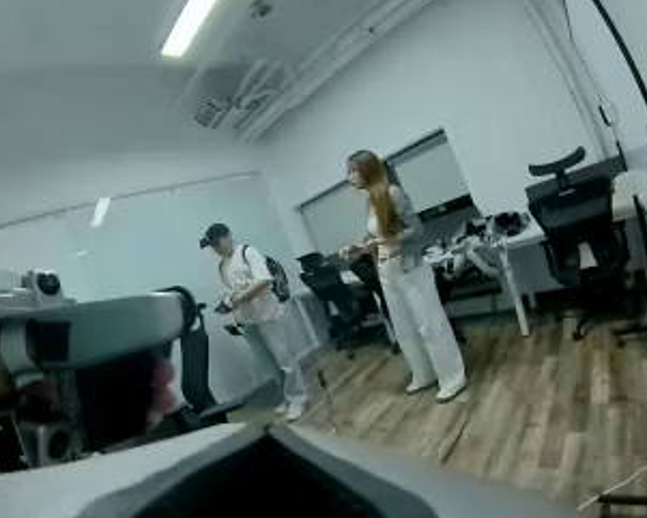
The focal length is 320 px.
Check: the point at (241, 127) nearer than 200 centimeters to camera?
no
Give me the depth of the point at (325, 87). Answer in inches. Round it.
I'd say 131 inches.
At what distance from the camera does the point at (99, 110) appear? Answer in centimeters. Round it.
Its depth is about 259 centimeters.
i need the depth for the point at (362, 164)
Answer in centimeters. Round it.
Close to 196 centimeters.
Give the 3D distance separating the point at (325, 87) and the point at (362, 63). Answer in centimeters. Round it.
Straight line: 48 centimeters.
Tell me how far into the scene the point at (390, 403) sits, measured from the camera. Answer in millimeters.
2238 millimeters or so.
